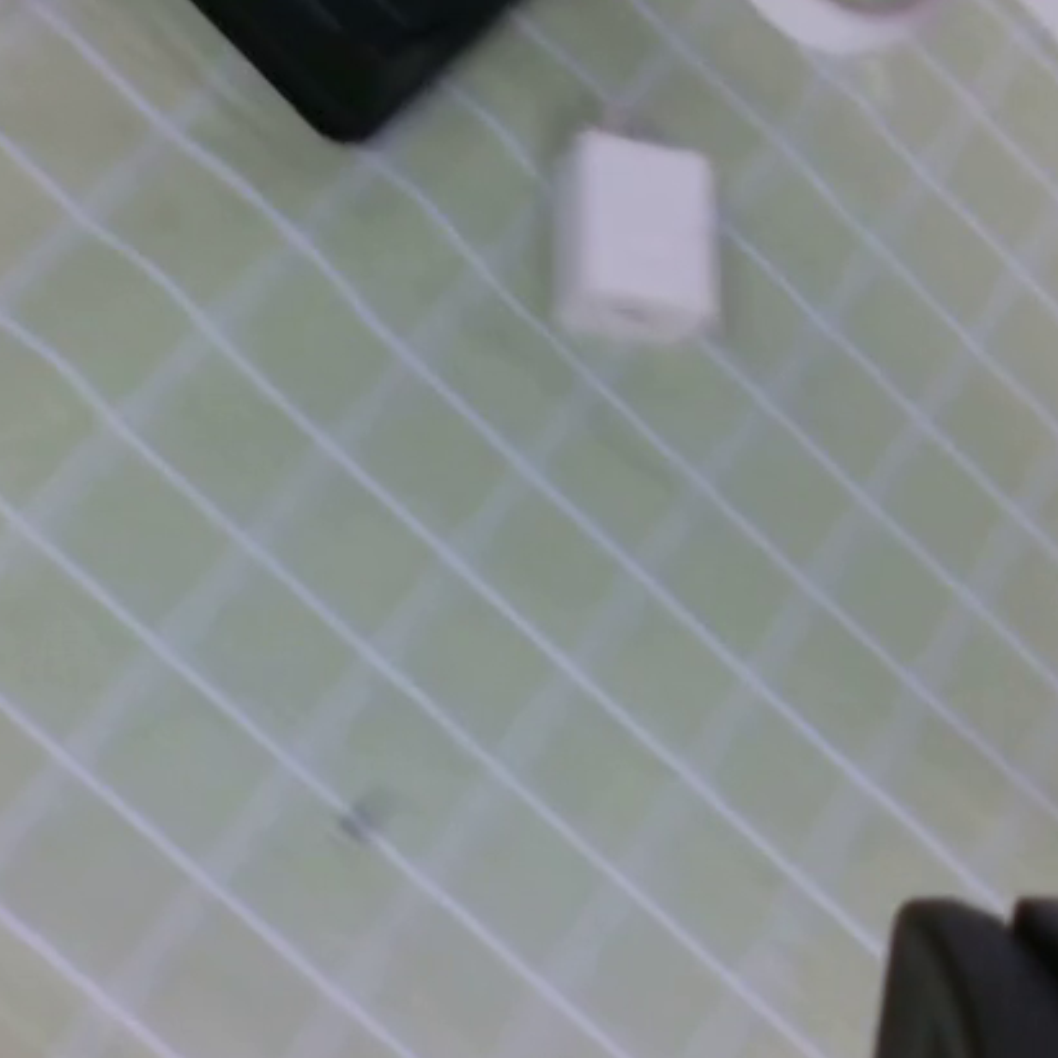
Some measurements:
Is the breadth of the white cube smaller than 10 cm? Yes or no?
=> yes
